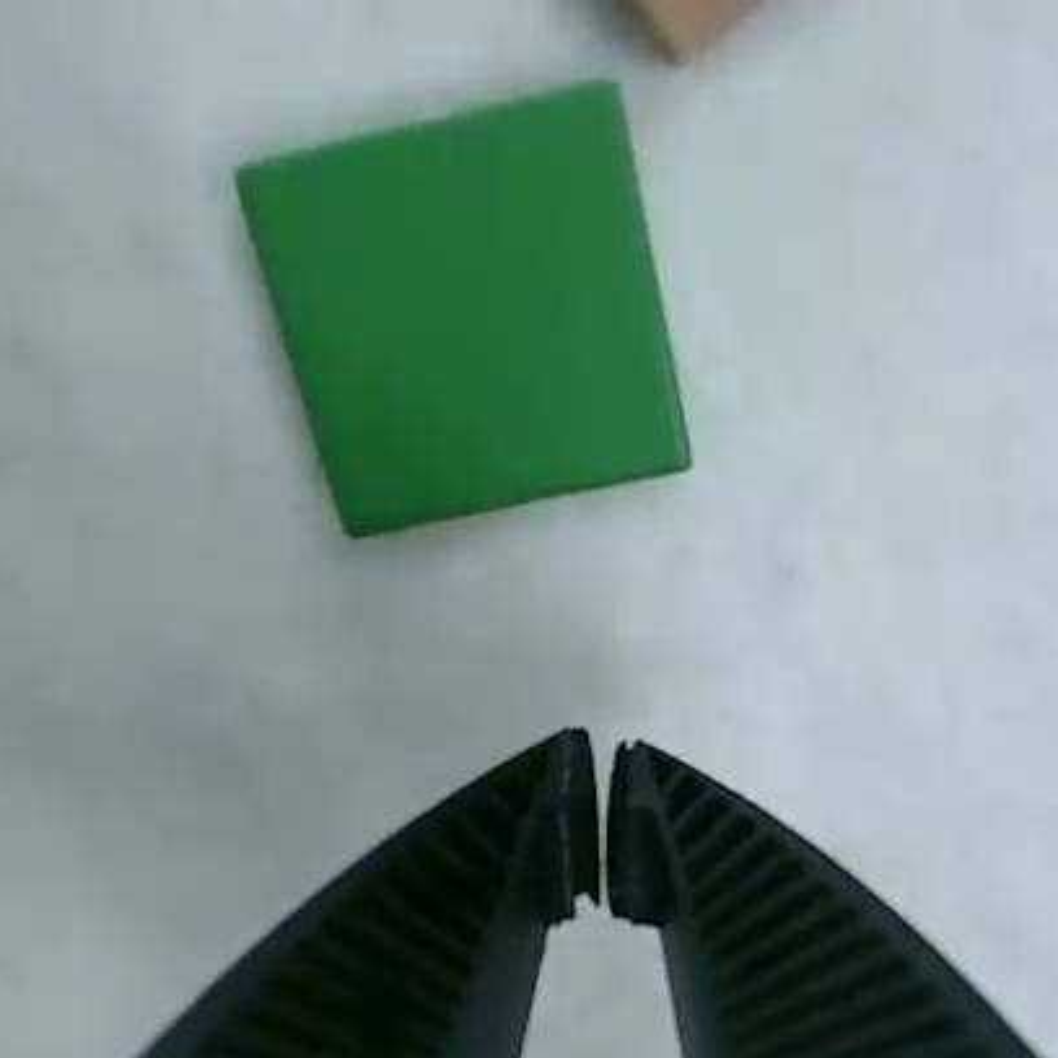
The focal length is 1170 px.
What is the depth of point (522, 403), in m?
0.110
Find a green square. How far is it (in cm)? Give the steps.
Position in the image: (468, 307)
Edge pixels: (424, 123), (515, 504)
Apparent size = √((515 - 424)² + (504 - 123)²) = 392 px
Physical size ≈ 3.5 cm
Distance = focal length × physical size / apparent size = 1170 × 3.5 / 392 = 10.4 cm
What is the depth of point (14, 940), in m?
0.142
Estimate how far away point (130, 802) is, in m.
0.136
